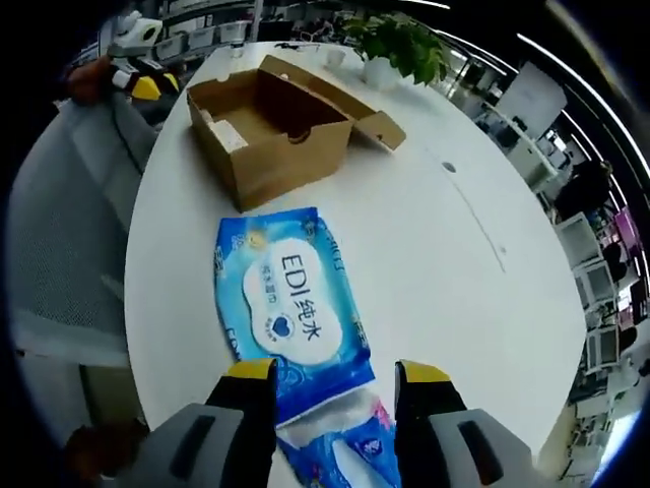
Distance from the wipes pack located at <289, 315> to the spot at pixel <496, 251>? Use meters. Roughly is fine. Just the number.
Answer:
0.38
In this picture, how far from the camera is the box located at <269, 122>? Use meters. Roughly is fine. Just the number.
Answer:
0.32
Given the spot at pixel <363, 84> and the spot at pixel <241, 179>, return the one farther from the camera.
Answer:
spot at pixel <363, 84>
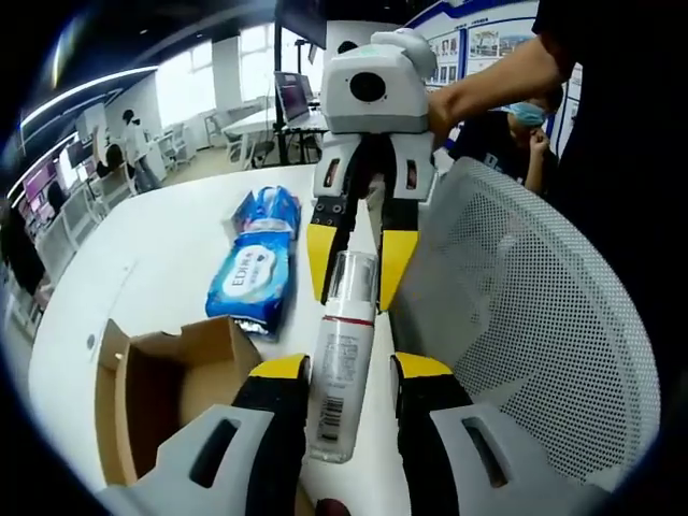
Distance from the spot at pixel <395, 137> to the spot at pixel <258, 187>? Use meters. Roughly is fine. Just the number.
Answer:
0.54
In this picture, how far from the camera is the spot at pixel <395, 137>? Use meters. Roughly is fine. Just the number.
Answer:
0.15
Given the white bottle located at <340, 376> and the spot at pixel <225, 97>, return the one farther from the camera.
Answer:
spot at pixel <225, 97>
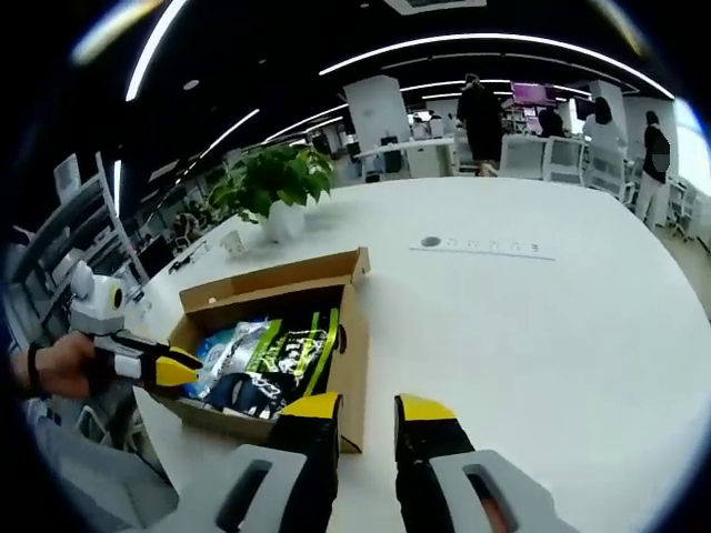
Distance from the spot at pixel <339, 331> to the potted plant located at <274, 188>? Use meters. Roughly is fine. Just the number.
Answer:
0.51
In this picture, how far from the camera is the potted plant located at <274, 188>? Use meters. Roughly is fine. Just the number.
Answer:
0.55
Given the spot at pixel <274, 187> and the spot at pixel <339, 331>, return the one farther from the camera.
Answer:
spot at pixel <274, 187>
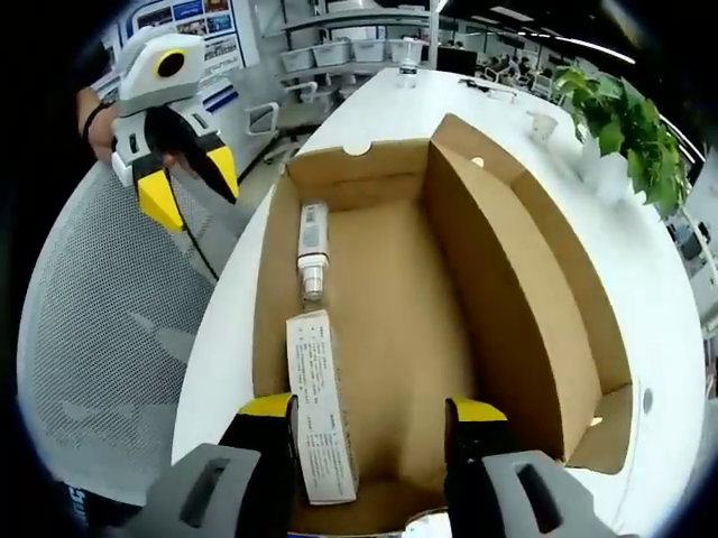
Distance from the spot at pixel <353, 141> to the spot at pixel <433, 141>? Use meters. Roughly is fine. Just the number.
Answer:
0.23
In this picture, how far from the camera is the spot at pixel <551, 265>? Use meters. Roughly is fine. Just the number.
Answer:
0.19
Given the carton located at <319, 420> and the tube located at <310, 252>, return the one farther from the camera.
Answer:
tube
